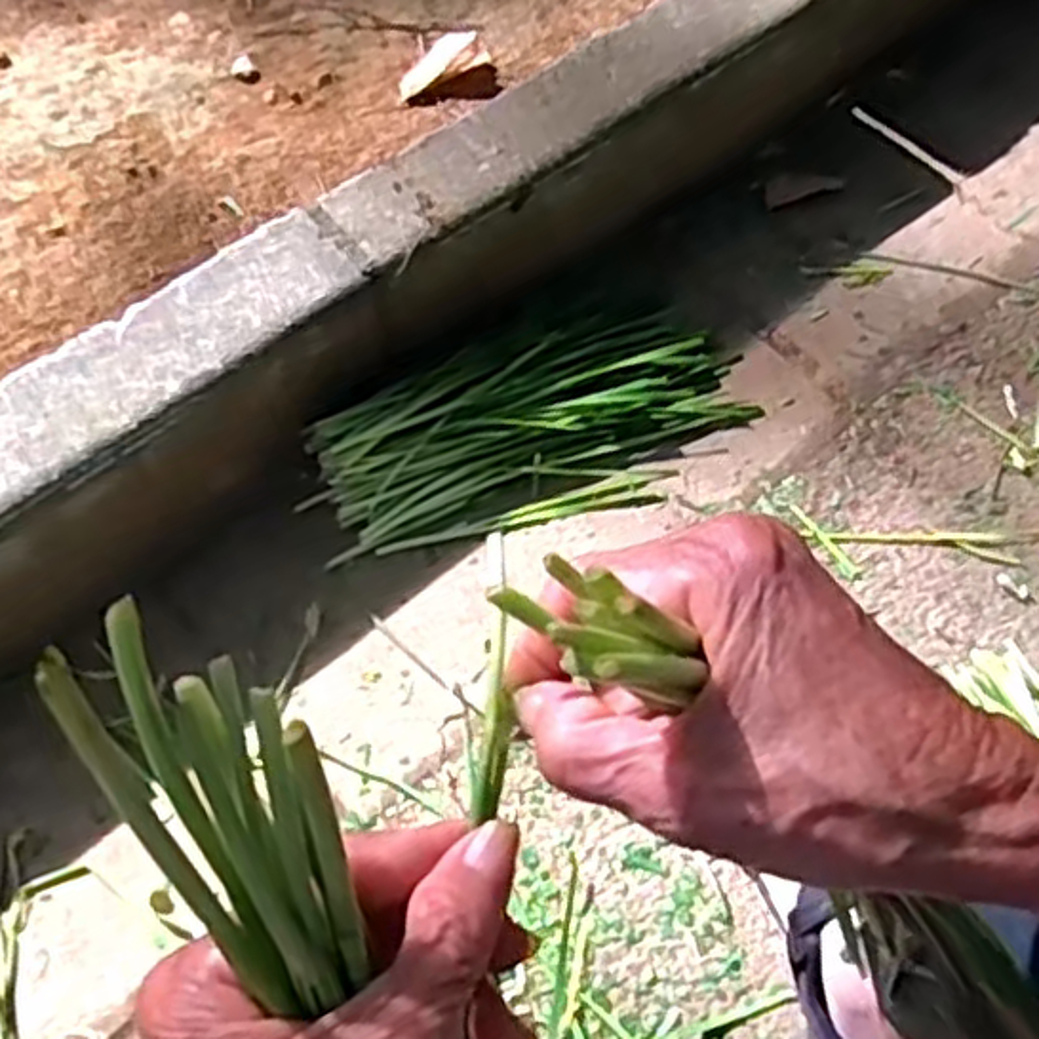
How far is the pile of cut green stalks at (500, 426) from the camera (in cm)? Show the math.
Opposite edges: (296, 508), (762, 413)
True size ≈ 35.1 cm
Size in pixels = √((762 − 296)² + (508 − 413)²) = 476 px
Focal length ≈ 1090 px
Depth = focal length × true size ÷ size in pixels = 1090 × 35.1 ÷ 476 = 80.4 cm
